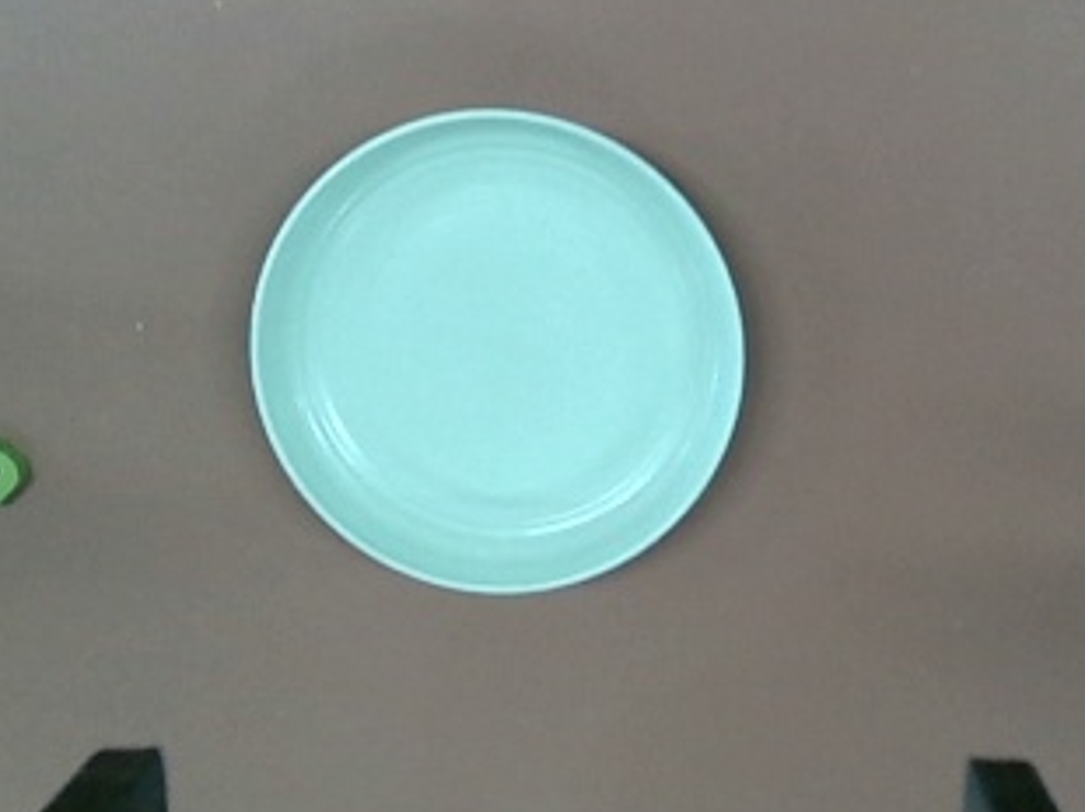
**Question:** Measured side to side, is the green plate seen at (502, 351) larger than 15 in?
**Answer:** No

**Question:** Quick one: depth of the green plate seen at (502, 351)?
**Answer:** 56.1 cm

